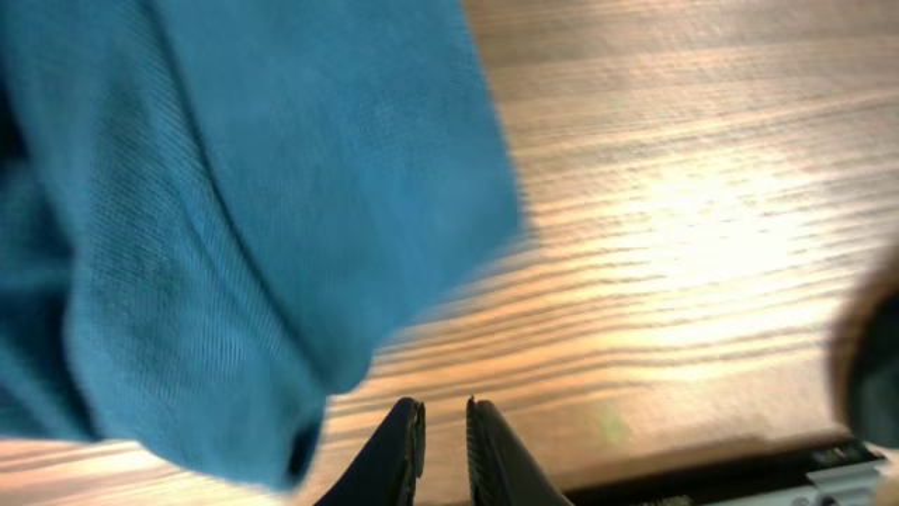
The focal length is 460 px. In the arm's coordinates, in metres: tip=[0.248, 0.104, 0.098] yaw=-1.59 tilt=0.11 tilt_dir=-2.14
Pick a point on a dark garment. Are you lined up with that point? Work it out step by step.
Dark garment: at (257, 189)
Where the gripper would land: (421, 215)
Offset right in the image ≈ -0.063 m
Offset up in the image ≈ 0.014 m
Image right, in the arm's axes = (cos(yaw), sin(yaw)) = (cos(-1.59), sin(-1.59)) = (-0.019, -1.000)
Image up, in the arm's axes = (-sin(yaw), cos(yaw)) = (1.000, -0.019)
Move = offset right * image right + offset up * image up = -0.063 * (-0.019, -1.000) + 0.014 * (1.000, -0.019) = (0.015, 0.063) m
Target = tip + move = (0.248, 0.104) + (0.015, 0.063) = (0.263, 0.167) m
Length of the move = sqrt(0.015^2 + 0.063^2) = 0.065 m
Lined up (within 0.02 m)? 0.065 >= 0.02, so no
